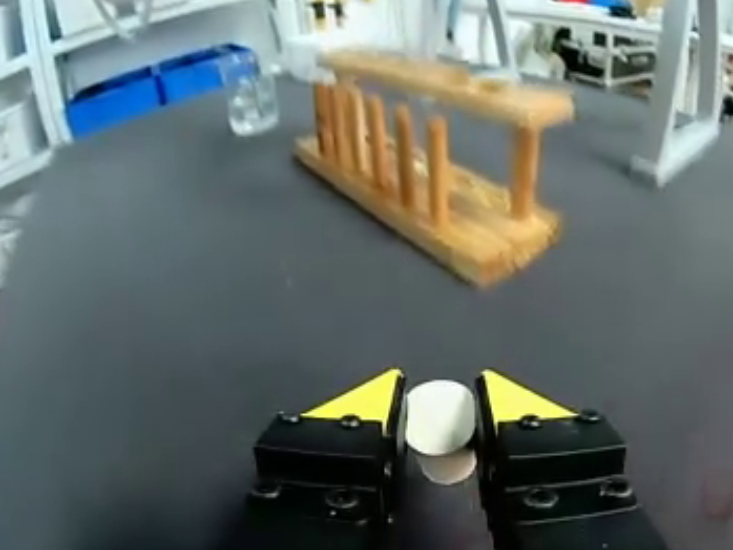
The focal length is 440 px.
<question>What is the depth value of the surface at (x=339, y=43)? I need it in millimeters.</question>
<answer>Approx. 585 mm</answer>
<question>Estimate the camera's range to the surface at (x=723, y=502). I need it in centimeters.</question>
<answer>Approx. 10.2 cm</answer>
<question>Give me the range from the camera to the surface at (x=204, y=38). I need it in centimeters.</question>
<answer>Approx. 200.3 cm</answer>
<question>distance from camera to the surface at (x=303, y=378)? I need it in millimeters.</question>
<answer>Approx. 189 mm</answer>
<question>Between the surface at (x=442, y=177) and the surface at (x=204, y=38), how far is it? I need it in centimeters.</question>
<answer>Approx. 231.8 cm</answer>
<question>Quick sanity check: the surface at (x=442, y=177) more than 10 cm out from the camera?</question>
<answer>Yes</answer>
